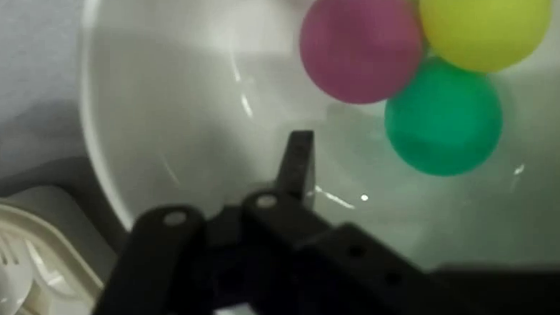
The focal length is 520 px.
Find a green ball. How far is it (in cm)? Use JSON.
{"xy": [443, 117], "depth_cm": 16.9}
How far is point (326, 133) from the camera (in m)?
0.209
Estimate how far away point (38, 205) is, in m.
0.197
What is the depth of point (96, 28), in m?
0.126
